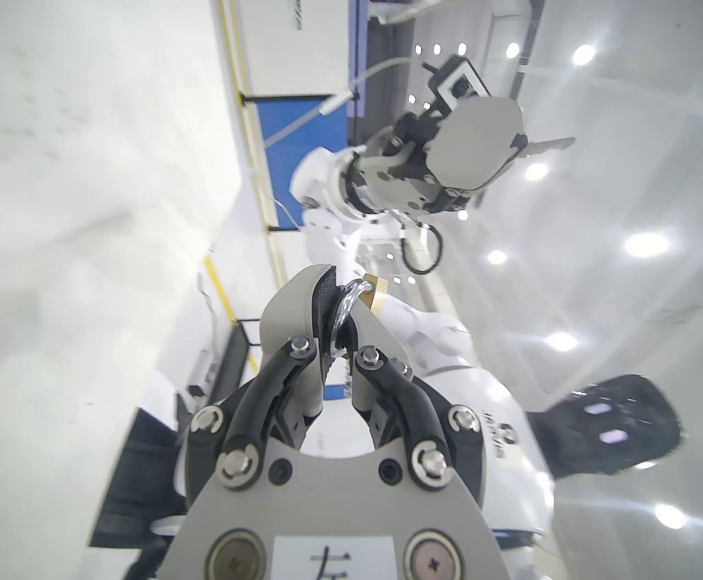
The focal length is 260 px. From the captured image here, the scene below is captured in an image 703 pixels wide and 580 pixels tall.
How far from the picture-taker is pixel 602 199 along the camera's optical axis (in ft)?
11.404

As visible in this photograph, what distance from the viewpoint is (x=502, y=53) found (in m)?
4.502

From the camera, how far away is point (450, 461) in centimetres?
6.0

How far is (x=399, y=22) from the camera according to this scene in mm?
6026

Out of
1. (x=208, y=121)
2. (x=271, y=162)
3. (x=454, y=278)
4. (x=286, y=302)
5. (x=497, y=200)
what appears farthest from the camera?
(x=454, y=278)

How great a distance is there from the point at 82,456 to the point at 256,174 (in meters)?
3.137

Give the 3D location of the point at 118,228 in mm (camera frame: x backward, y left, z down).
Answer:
(-259, 229, -63)

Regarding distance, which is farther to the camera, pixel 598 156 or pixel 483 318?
pixel 483 318

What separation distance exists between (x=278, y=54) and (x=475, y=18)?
5422mm

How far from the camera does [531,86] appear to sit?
4144 millimetres

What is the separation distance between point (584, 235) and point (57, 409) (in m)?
5.392

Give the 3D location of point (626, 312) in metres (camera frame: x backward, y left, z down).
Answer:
(-3.422, -4.007, 0.321)

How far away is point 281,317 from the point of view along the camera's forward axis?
0.112 m

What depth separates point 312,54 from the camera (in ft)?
6.921

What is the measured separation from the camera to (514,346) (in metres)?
5.314

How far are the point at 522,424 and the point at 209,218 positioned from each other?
2.165ft

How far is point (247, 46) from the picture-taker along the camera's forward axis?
6.805ft

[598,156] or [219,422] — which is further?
[598,156]

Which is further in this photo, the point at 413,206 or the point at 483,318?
the point at 483,318

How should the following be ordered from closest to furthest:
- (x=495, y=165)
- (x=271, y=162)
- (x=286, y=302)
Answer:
(x=286, y=302) → (x=495, y=165) → (x=271, y=162)

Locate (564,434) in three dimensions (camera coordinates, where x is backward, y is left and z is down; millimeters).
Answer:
(-444, -398, 259)

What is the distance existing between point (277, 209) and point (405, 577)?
3456mm

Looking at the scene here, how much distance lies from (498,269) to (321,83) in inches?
192.92
